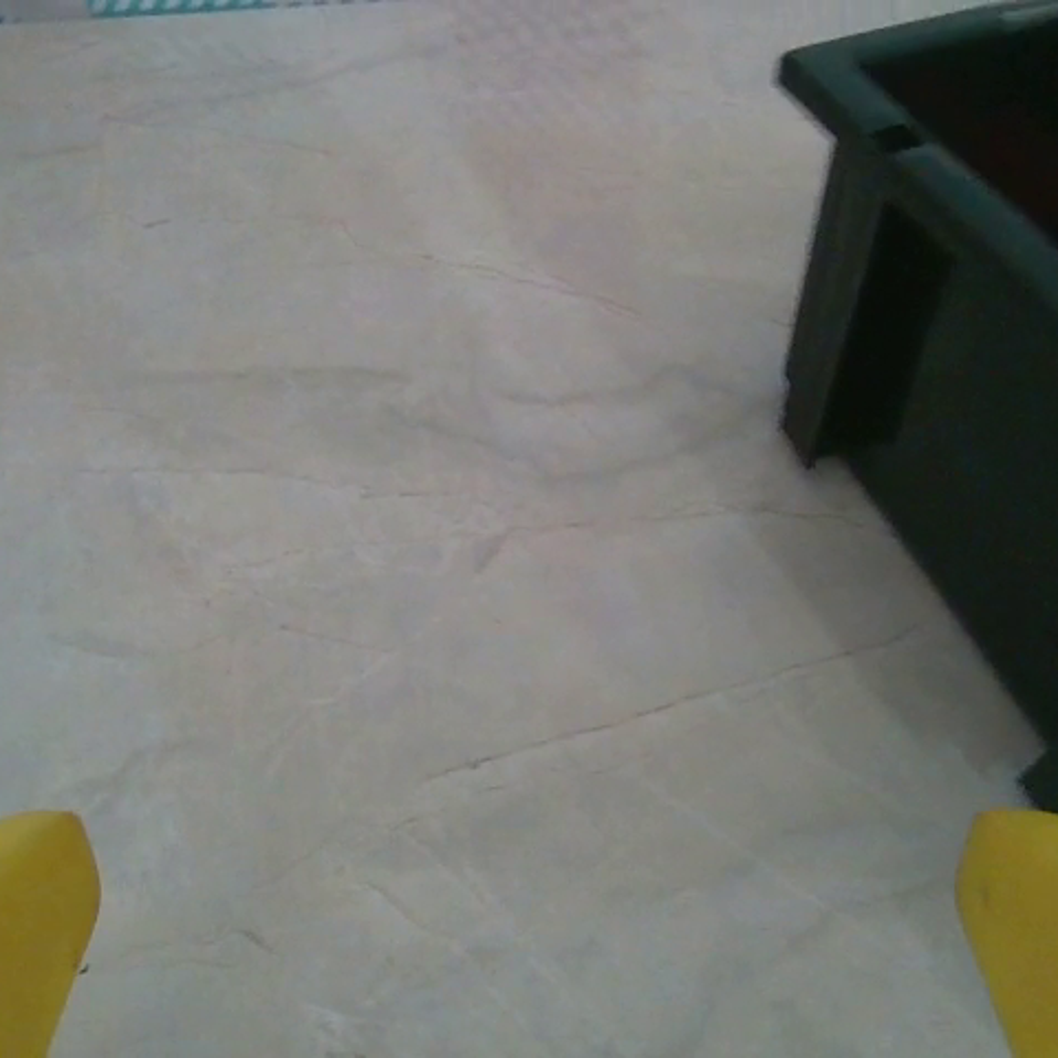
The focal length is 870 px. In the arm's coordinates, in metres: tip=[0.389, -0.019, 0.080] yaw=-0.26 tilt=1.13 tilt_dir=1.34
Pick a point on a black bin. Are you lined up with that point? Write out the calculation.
Black bin: at (1043, 452)
Where the gripper would land, going straight down: (549, 983)
Offset right in the picture ≈ 0.079 m
Offset up in the picture ≈ 0.059 m
Picture right, in the arm's axes = (cos(yaw), sin(yaw)) = (cos(-0.26), sin(-0.26)) = (0.966, -0.257)
Picture up, in the arm's axes = (-sin(yaw), cos(yaw)) = (0.257, 0.966)
Move = offset right × picture right + offset up × picture up = 0.079 × (0.966, -0.257) + 0.059 × (0.257, 0.966) = (0.091, 0.037) m
Target = tip + move = (0.389, -0.019) + (0.091, 0.037) = (0.480, 0.018) m
Distance to move = √(0.091² + 0.037²) = 0.098 m
Lined up (within 0.02 m)? 0.098 ≥ 0.02, so no
